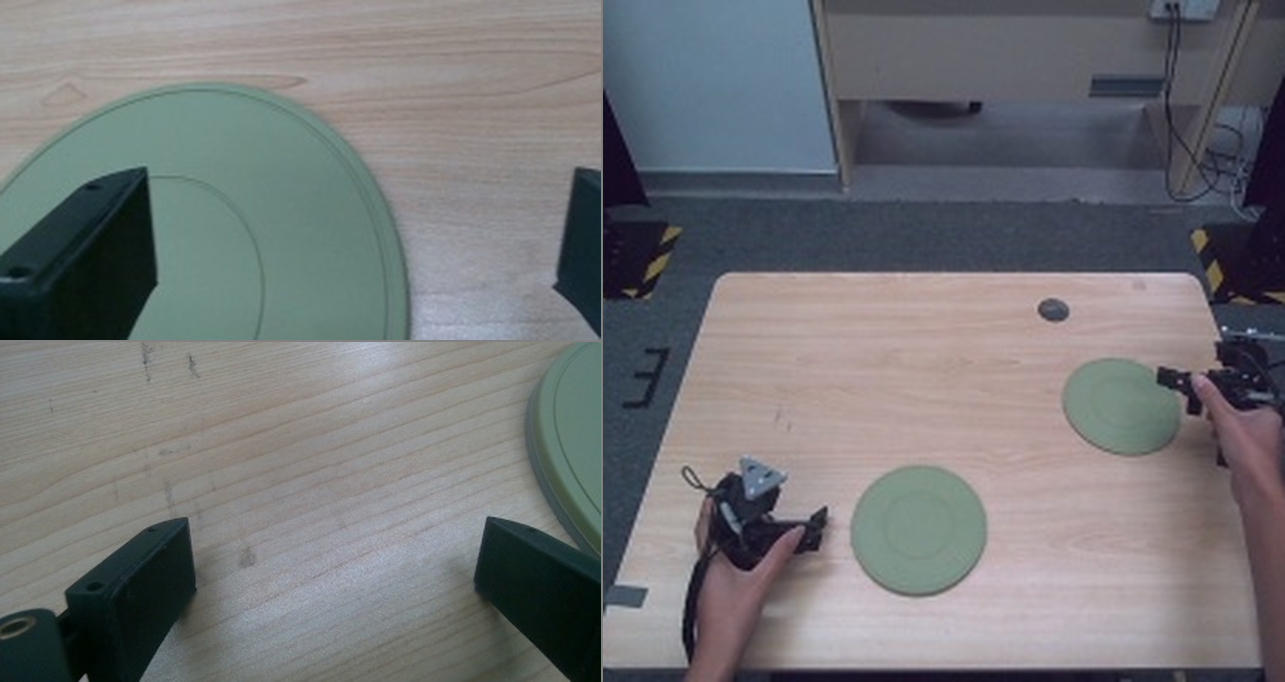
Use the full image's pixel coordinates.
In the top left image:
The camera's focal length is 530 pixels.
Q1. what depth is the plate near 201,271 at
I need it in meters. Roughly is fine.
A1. 0.16 m

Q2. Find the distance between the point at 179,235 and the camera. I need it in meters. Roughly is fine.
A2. 0.16 m

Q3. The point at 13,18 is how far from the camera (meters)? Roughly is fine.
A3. 0.25 m

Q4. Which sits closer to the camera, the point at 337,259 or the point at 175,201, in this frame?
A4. the point at 337,259

